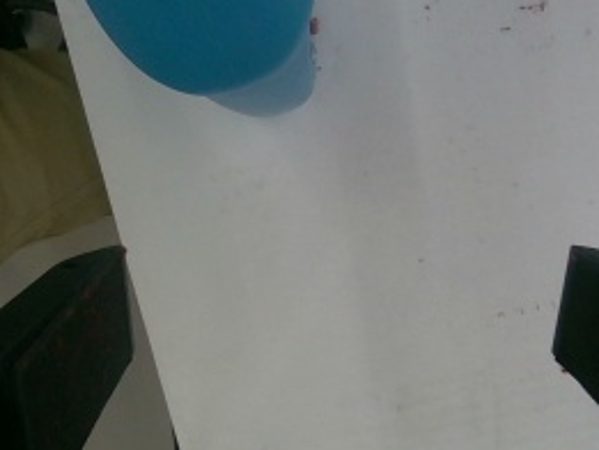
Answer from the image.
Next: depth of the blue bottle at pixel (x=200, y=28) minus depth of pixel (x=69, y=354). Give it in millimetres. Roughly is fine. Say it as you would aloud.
twenty-eight millimetres

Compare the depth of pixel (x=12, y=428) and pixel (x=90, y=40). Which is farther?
pixel (x=90, y=40)

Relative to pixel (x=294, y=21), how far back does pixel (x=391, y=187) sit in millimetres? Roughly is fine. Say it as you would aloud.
one hundred sixty-six millimetres

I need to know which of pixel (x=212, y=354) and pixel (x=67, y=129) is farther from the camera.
pixel (x=67, y=129)

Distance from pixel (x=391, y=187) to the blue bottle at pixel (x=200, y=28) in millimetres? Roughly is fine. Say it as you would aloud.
one hundred eighty-six millimetres

